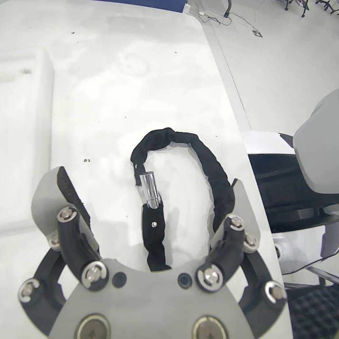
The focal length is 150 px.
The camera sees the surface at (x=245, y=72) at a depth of 154.8 cm.
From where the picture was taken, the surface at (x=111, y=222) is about 19.9 cm away.
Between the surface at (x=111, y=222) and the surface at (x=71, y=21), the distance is 49.8 cm.
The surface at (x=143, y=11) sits 43.0 cm from the camera.
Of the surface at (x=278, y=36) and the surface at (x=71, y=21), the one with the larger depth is the surface at (x=278, y=36).
